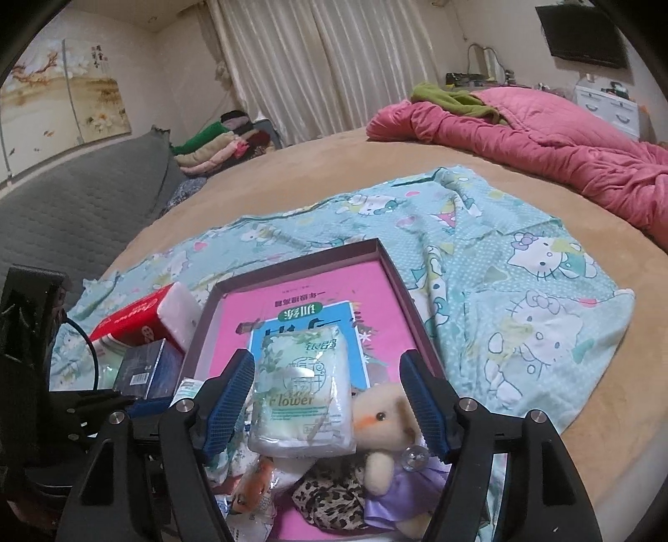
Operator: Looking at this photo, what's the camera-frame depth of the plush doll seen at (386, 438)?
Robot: From the viewpoint of this photo, the plush doll seen at (386, 438) is 11.2cm away.
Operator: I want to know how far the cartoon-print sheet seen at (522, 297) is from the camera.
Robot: The camera is separated from the cartoon-print sheet seen at (522, 297) by 20.3cm.
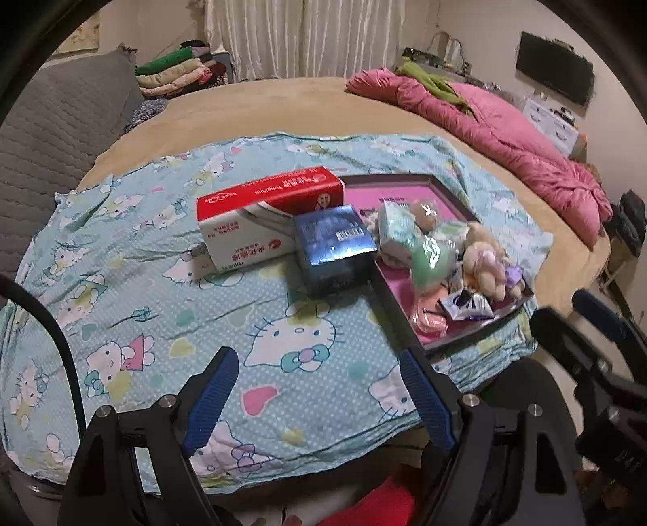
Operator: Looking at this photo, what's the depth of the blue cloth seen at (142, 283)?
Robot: From the viewpoint of this photo, the blue cloth seen at (142, 283) is 28.2cm away.
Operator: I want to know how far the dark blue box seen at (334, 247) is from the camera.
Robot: The camera is separated from the dark blue box seen at (334, 247) by 25.1cm.
